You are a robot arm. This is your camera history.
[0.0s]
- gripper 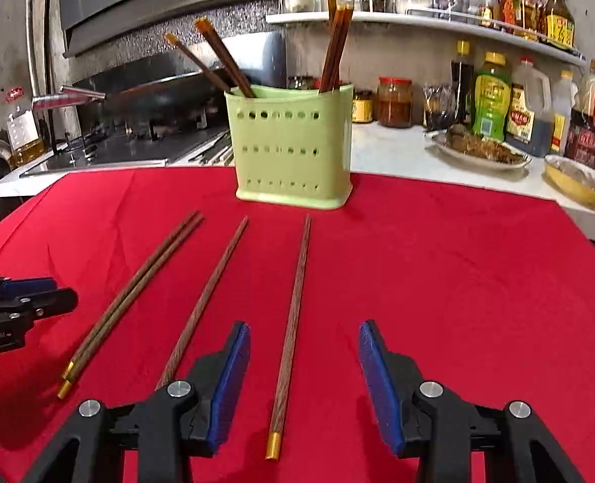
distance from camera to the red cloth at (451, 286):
237 millimeters.
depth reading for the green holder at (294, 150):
332 millimeters.
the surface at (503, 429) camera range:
57 millimeters.
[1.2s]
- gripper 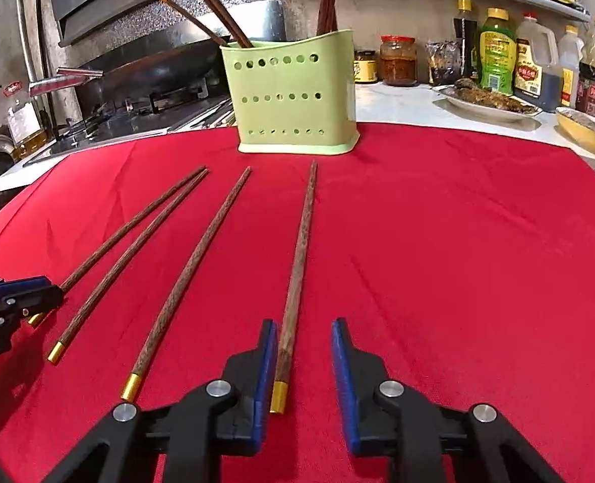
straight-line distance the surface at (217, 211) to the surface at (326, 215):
95 millimeters.
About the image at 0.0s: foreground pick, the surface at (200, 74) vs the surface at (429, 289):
The surface at (429, 289).
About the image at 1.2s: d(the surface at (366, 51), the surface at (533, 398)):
806 millimeters.
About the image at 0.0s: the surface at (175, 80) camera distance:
558 millimeters.
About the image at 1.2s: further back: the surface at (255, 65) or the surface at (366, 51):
The surface at (366, 51).
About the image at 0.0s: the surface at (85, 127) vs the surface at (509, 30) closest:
The surface at (509, 30).
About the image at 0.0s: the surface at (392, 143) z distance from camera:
606 millimeters.
